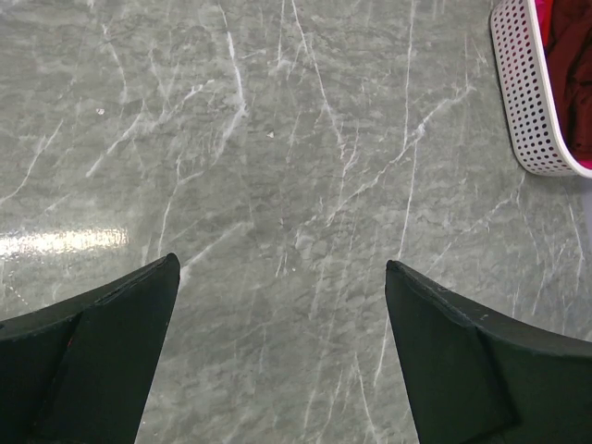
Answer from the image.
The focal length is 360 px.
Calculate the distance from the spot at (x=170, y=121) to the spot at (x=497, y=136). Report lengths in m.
Roughly 0.507m in a straight line.
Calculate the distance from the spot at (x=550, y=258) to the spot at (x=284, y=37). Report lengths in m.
Roughly 0.550m in a straight line.
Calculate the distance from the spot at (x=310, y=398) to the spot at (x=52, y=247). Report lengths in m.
Roughly 0.302m in a straight line.
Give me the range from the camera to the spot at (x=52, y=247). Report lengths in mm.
It's about 322mm away.
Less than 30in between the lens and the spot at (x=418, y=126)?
Yes.
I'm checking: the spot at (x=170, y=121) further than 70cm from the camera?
No.
